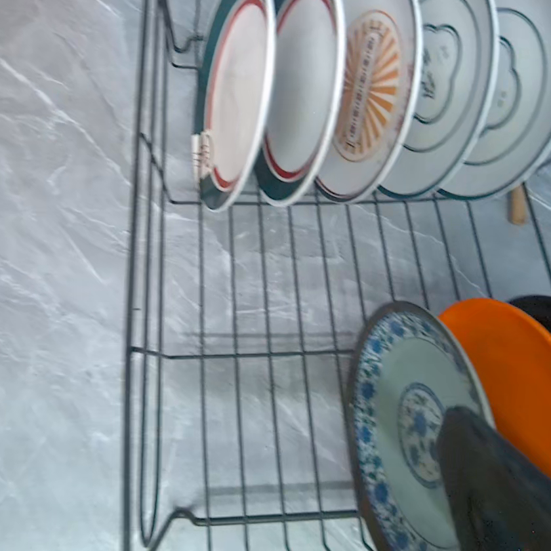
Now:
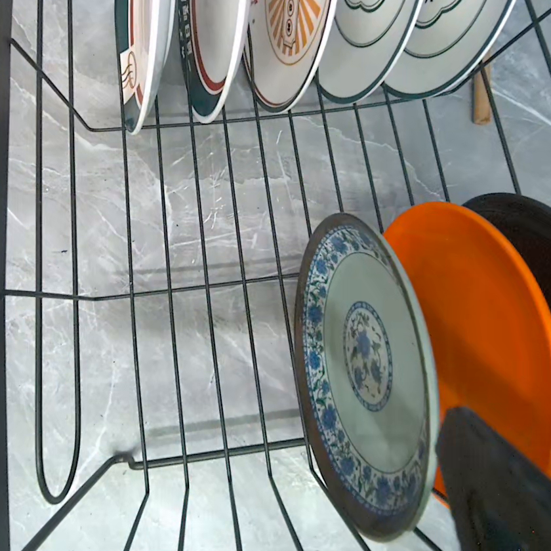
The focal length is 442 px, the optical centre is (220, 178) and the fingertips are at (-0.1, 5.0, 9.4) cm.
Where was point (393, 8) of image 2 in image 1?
[450, 123]
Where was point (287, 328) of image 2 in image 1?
[341, 402]
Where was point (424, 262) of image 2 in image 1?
[473, 352]
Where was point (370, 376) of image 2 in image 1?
[427, 454]
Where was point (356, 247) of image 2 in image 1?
[415, 333]
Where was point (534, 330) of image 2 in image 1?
out of view
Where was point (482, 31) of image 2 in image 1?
[528, 151]
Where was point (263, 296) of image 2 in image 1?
[317, 369]
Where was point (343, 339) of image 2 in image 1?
[398, 417]
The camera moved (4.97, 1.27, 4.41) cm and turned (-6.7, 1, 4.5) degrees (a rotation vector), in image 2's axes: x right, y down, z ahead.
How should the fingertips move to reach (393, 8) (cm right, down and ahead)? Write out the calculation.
In image 1: (450, 123)
Lens distortion: small, but non-square pixels can throw off triangulation
Depth by eye ≈ 26.3 cm
Right of the camera ≈ 10.3 cm
Down from the camera ≈ -9.5 cm
From the fingertips = (right, down, depth) - fingertips = (10.3, -9.5, 26.3) - (-0.1, 5.0, 9.4) = (10.4, -14.5, 16.9) cm
Between the fingers? no
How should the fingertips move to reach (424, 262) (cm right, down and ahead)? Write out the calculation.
In image 1: (473, 352)
Lens distortion: small
Without the rotation = (473, 352) rotated by (6.7, -1, -4.5) degrees = (465, 275)
Parallax in x = 465 - 424 = 41 px
Pixels from centre = 465 - 220 = 245 px
Depth = (focal length · move right - pixels from centre · move ahead) / parallax = (442 · 4.97 - 245 · 4.41) / 41 = (2196.74 - 1080.45) / 41 = 1116.29 / 41 = 27.2 cm
Right of the camera ≈ 12.6 cm
Down from the camera ≈ 4.9 cm
From the fingertips = (right, down, depth) - fingertips = (12.6, 4.9, 27.2) - (-0.1, 5.0, 9.4) = (12.7, -0.1, 17.8) cm
Between the fingers? no
